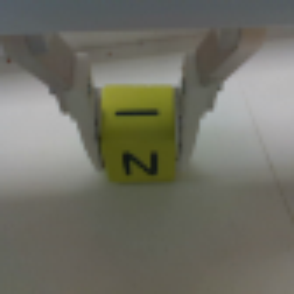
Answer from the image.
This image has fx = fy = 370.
the yellow block width across	33mm.
the yellow block camera depth	170mm.
